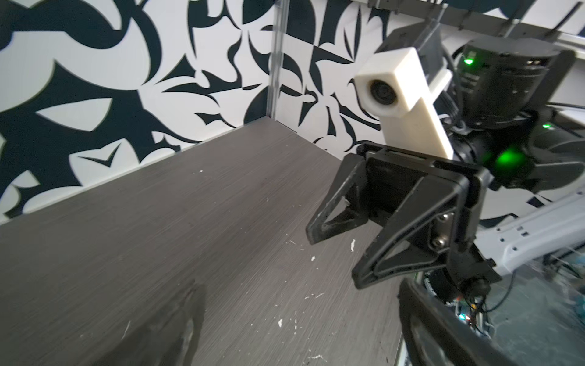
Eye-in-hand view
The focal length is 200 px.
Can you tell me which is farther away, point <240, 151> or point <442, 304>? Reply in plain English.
Point <240, 151> is further.
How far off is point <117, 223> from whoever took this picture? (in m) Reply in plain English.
It's 0.439 m away.
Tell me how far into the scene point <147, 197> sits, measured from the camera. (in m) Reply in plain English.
I'd estimate 0.498 m.
